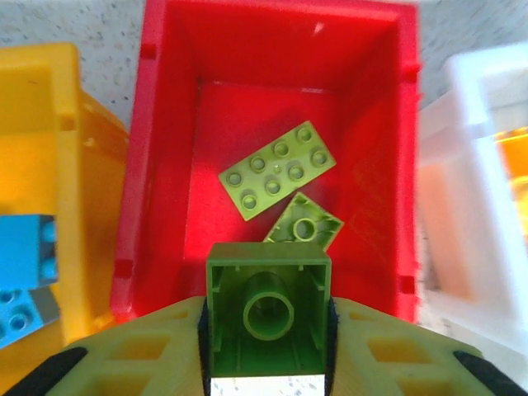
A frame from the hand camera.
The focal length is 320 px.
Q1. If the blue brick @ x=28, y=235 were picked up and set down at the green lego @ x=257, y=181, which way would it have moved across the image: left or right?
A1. Right

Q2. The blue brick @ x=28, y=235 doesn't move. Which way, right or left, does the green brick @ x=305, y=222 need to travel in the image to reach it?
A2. Left

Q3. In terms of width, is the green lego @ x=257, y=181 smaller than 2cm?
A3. No

